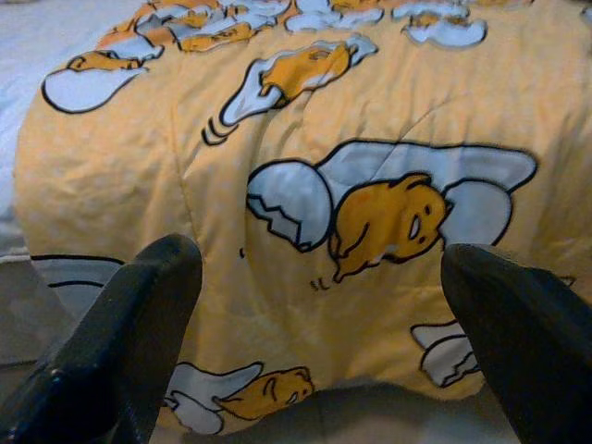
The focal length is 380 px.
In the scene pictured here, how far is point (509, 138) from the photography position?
36.1 centimetres

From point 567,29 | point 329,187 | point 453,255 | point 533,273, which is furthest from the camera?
point 567,29

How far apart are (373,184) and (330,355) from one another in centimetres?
23.9

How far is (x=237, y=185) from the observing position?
0.365 m

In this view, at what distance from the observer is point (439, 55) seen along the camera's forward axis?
0.447 meters

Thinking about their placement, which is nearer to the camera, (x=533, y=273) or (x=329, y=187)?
(x=533, y=273)

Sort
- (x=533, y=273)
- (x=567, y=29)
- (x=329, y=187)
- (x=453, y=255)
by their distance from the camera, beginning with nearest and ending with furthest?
(x=533, y=273) < (x=453, y=255) < (x=329, y=187) < (x=567, y=29)

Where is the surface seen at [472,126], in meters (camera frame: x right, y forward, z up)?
(0.174, 0.367, 0.094)

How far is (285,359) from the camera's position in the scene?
0.488 meters

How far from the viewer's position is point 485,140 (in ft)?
1.187

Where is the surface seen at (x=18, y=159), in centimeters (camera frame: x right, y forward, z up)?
(-30.4, 41.0, 6.9)

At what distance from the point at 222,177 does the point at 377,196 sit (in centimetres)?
15.2

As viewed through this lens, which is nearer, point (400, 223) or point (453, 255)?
point (453, 255)

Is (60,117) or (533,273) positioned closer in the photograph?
(533,273)

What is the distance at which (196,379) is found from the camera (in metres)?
0.509

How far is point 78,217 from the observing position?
1.258 ft

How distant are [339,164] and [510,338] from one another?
0.298 m

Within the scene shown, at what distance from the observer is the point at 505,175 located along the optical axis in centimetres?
36.0

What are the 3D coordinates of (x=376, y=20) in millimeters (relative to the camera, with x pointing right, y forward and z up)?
(126, 575, 311)

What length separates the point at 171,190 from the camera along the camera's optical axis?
1.206 feet

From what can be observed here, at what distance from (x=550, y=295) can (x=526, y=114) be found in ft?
1.226

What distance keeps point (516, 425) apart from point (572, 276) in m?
0.440

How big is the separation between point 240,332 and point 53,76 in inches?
16.06
